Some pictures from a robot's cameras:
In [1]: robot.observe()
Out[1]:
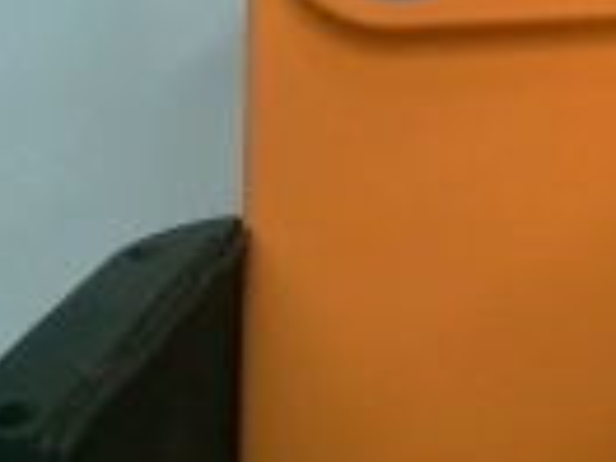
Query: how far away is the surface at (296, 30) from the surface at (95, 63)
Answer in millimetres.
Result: 73 millimetres
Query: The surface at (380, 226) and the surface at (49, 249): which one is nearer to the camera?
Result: the surface at (380, 226)
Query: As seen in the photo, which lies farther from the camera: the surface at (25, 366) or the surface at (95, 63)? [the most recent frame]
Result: the surface at (95, 63)
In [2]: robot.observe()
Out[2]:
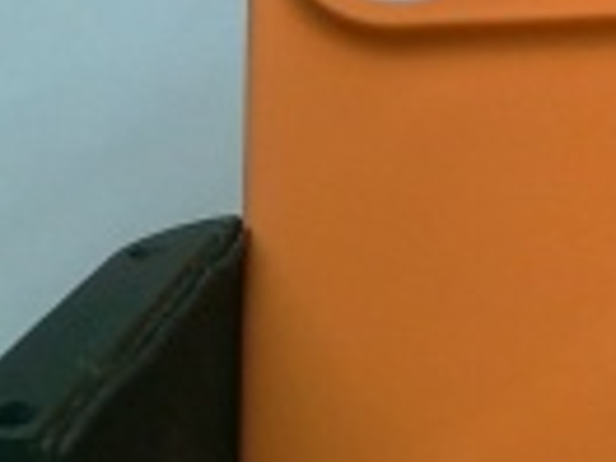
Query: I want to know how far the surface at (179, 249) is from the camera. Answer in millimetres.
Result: 86 millimetres
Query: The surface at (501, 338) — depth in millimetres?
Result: 80 millimetres
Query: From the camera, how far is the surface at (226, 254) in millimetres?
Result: 87 millimetres
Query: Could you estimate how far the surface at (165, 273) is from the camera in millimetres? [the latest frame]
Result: 83 millimetres
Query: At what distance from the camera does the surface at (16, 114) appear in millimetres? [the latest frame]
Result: 241 millimetres
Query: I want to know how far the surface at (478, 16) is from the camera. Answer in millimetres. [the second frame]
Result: 84 millimetres
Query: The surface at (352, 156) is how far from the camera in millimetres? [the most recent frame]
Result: 86 millimetres
